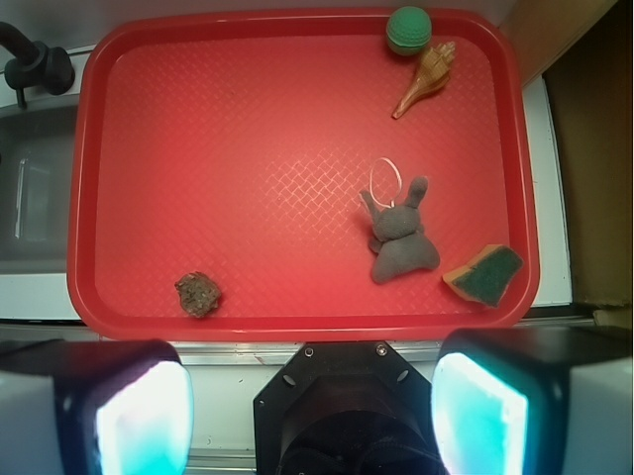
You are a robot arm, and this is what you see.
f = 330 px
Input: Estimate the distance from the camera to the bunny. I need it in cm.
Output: 24.5 centimetres
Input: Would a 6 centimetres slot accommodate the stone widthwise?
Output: Yes
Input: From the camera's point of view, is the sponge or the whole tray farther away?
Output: The whole tray
